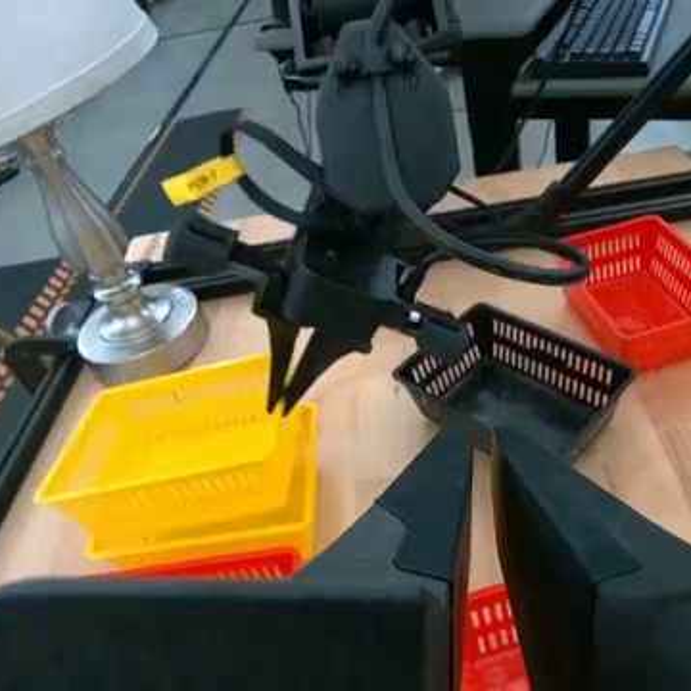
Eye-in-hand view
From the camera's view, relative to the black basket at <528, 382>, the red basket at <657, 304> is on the right.
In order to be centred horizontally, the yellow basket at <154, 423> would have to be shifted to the right.
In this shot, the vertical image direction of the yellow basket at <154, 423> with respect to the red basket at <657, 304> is down.
